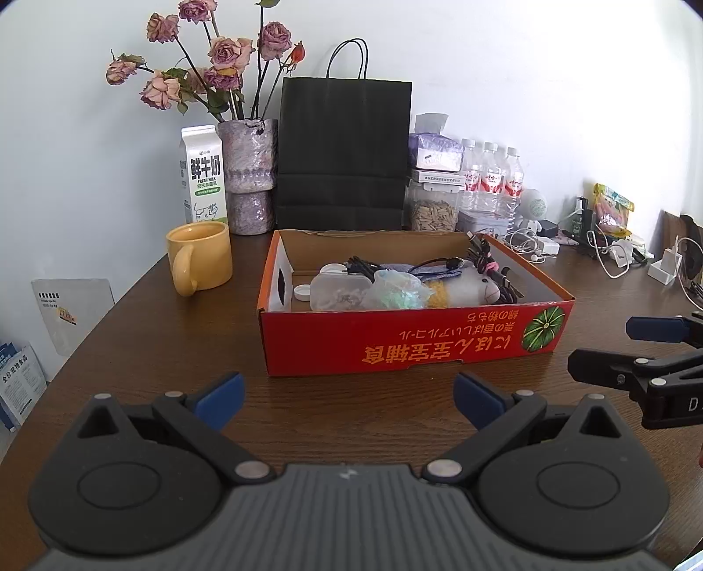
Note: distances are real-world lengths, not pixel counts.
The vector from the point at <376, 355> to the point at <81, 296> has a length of 1015 millimetres.
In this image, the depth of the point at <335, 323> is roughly 262 millimetres.
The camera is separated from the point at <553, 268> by 579 millimetres.
